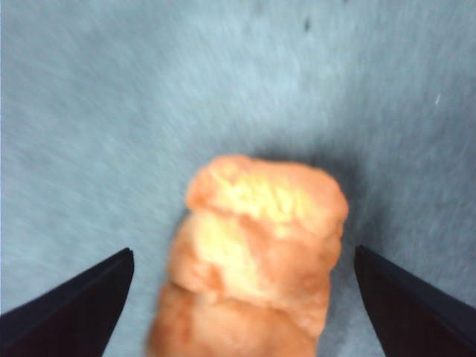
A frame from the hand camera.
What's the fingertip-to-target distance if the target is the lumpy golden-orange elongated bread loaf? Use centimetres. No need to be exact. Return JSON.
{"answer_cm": 2}
